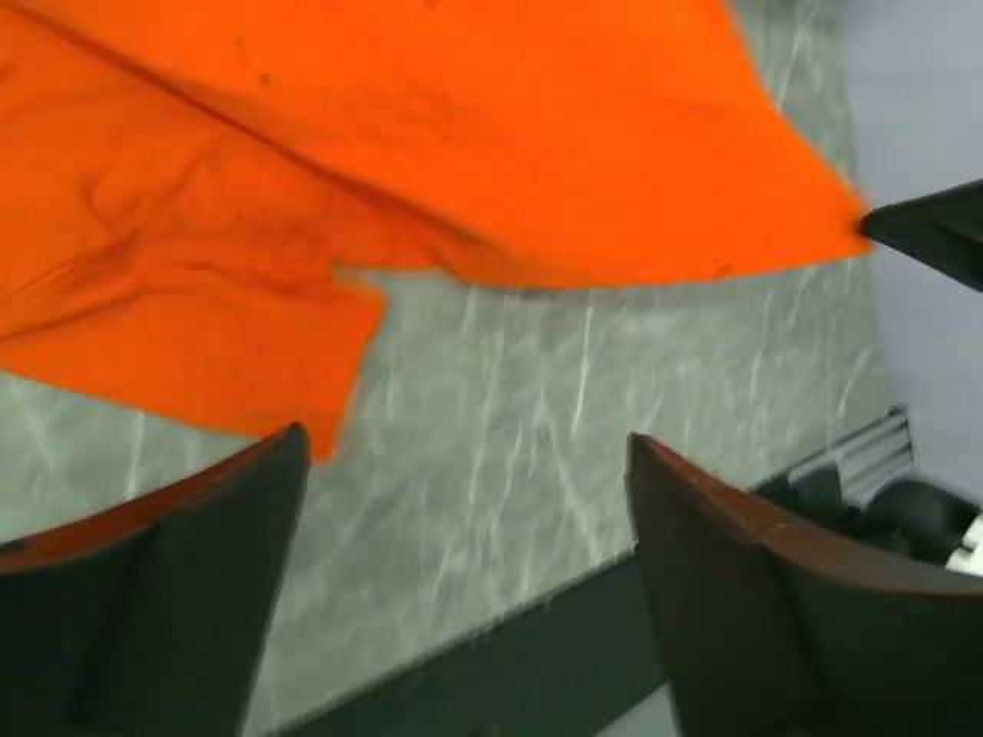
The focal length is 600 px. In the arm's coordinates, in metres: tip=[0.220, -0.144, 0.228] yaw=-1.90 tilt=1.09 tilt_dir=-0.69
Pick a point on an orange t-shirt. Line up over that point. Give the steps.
Orange t-shirt: at (206, 152)
Where the gripper would land: (260, 435)
Offset right in the picture ≈ -0.037 m
Offset up in the picture ≈ 0.149 m
Picture right, in the arm's axes = (cos(yaw), sin(yaw)) = (cos(-1.90), sin(-1.90)) = (-0.323, -0.946)
Picture up, in the arm's axes = (-sin(yaw), cos(yaw)) = (0.946, -0.323)
Move = offset right × picture right + offset up × picture up = -0.037 × (-0.323, -0.946) + 0.149 × (0.946, -0.323) = (0.153, -0.013) m
Goal = tip + move = (0.220, -0.144) + (0.153, -0.013) = (0.373, -0.157) m
Distance to move = √(0.153² + (-0.013)²) = 0.154 m
Lined up before the move (within 0.02 m)? 0.154 ≥ 0.02, so no
